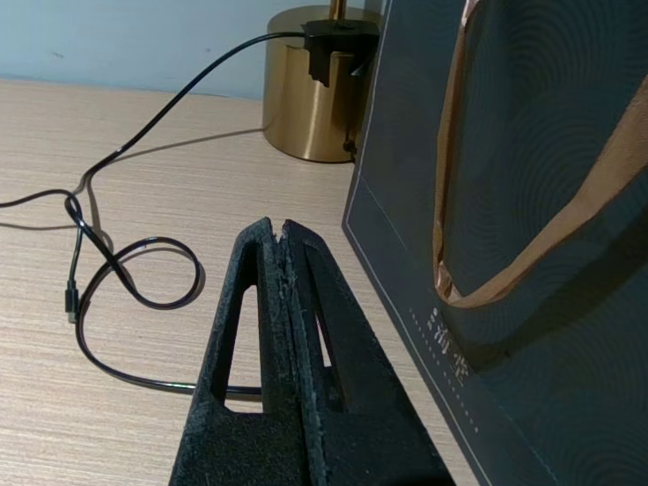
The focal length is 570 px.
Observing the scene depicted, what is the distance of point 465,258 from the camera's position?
0.322 meters

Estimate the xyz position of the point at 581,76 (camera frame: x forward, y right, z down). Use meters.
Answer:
(0.237, 0.096, -0.063)

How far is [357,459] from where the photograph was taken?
0.242 feet

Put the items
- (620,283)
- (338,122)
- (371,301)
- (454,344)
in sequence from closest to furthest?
(620,283)
(454,344)
(371,301)
(338,122)

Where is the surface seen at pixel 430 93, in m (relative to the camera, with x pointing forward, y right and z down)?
(0.341, 0.059, -0.085)

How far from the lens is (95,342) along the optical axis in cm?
35.9

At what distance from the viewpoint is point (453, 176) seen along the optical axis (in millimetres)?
323

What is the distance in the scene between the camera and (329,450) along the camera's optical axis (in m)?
0.074

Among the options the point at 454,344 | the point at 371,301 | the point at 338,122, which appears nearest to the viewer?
the point at 454,344

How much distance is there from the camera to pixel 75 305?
0.374 meters

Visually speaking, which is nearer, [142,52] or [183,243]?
[183,243]

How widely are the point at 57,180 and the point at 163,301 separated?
0.603ft

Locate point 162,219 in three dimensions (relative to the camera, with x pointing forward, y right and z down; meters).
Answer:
(0.469, -0.137, -0.020)

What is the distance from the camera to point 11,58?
612 millimetres

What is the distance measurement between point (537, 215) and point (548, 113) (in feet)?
0.145

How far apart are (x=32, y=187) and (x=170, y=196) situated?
125 millimetres

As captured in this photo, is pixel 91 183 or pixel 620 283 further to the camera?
pixel 91 183

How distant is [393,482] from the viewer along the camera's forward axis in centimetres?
7.1

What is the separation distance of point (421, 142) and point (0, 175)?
37.3 cm

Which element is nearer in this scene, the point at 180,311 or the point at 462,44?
the point at 462,44

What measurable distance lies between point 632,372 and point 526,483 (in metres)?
0.103

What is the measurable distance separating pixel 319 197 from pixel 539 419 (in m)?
0.290

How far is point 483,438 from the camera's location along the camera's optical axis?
1.101 feet
